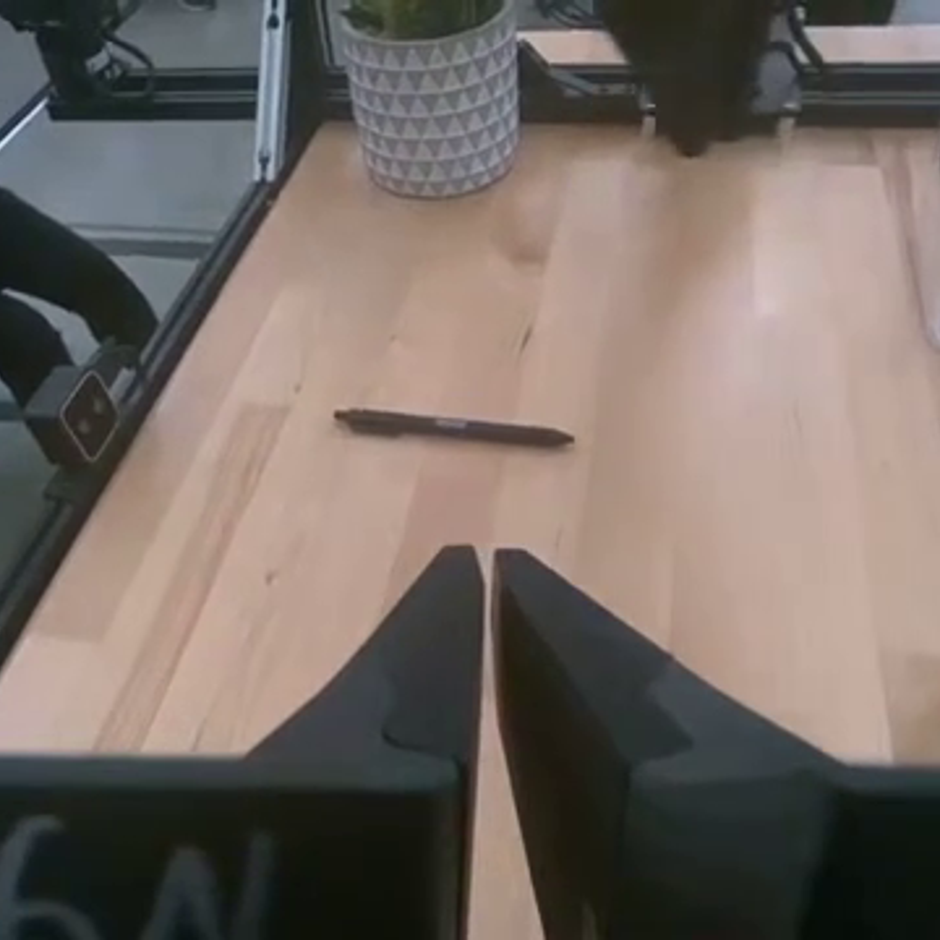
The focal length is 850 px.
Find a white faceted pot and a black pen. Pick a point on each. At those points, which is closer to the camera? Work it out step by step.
White faceted pot: at (437, 95), depth ≈ 61.2 cm
Black pen: at (366, 421), depth ≈ 51.5 cm
Compare the depths: 51.5 < 61.2
Answer: black pen
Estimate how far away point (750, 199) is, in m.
0.627
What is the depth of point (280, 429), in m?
0.523
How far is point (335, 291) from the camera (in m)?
0.610
